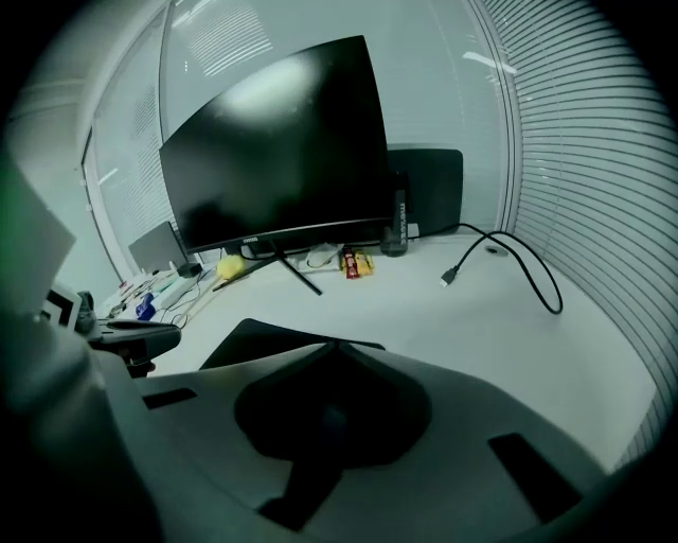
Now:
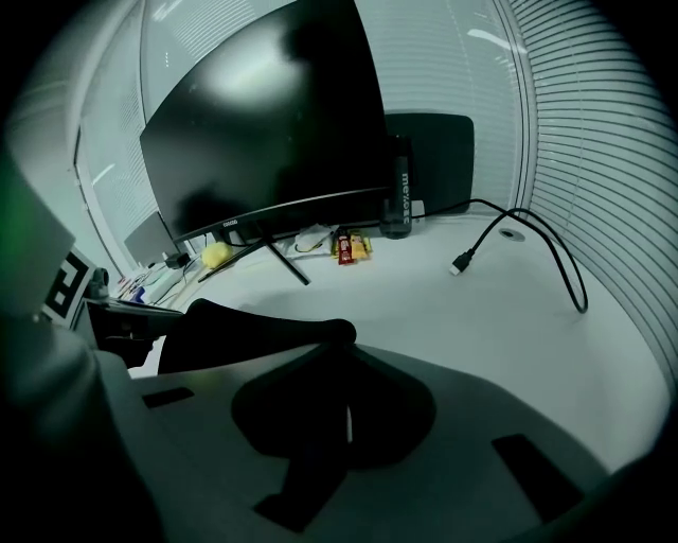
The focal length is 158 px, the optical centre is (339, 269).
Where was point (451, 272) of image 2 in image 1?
[441, 284]
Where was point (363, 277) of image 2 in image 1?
[368, 289]
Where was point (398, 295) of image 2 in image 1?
[397, 304]
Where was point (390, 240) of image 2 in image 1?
[389, 257]
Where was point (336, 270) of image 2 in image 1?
[344, 283]
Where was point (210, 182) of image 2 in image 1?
[233, 202]
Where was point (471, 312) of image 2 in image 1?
[457, 316]
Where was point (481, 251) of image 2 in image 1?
[467, 266]
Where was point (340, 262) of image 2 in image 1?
[348, 276]
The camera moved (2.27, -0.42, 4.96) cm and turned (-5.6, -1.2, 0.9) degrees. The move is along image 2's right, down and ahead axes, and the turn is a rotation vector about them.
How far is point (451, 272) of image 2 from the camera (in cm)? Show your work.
In image 1: (441, 284)
Lens distortion: too large to triangulate
Estimated depth ≈ 22.4 cm
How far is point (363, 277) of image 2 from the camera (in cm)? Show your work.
In image 1: (368, 289)
Lens distortion: small
Corrected for the turn = (368, 289) rotated by (5.6, 1.2, -0.9) degrees = (371, 273)
Parallax in x = 371 − 363 = 8 px, too small to triangulate
Estimated depth ≈ 25.3 cm
